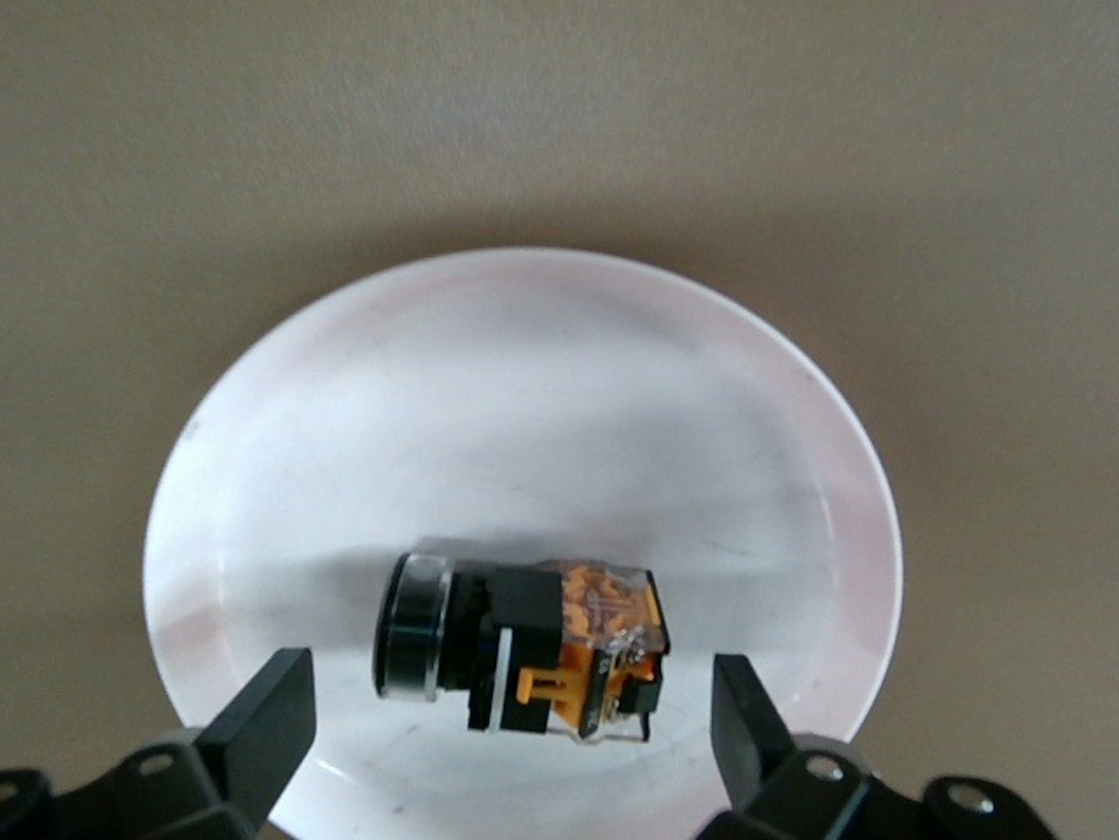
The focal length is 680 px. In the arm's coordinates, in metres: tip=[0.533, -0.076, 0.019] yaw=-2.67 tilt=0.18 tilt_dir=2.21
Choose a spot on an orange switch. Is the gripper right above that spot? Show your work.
Orange switch: pixel (525, 648)
Spot straight below the gripper: (519, 669)
Offset right in the picture: about 0.002 m
Offset up in the picture: about 0.011 m
Picture right, in the arm's axes = (cos(yaw), sin(yaw)) = (cos(-2.67), sin(-2.67)) = (-0.891, -0.454)
Picture up, in the arm's axes = (-sin(yaw), cos(yaw)) = (0.454, -0.891)
Move = offset right * picture right + offset up * picture up = 0.002 * (-0.891, -0.454) + 0.011 * (0.454, -0.891) = (0.003, -0.011) m
Goal = tip + move = (0.533, -0.076) + (0.003, -0.011) = (0.536, -0.087) m
Distance to move = sqrt(0.003^2 + (-0.011)^2) = 0.011 m
Lined up (within 0.02 m)? 0.011 < 0.02, so yes
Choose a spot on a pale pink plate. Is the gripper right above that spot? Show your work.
Pale pink plate: pixel (525, 405)
Spot straight below the gripper: (519, 669)
Offset right in the picture: about 0.004 m
Offset up in the picture: about 0.060 m
Picture right, in the arm's axes = (cos(yaw), sin(yaw)) = (cos(-2.67), sin(-2.67)) = (-0.891, -0.454)
Picture up, in the arm's axes = (-sin(yaw), cos(yaw)) = (0.454, -0.891)
Move = offset right * picture right + offset up * picture up = 0.004 * (-0.891, -0.454) + 0.060 * (0.454, -0.891) = (0.024, -0.055) m
Goal = tip + move = (0.533, -0.076) + (0.024, -0.055) = (0.557, -0.131) m
Distance to move = sqrt(0.024^2 + (-0.055)^2) = 0.060 m
Lined up (within 0.02 m)? 0.060 >= 0.02, so no
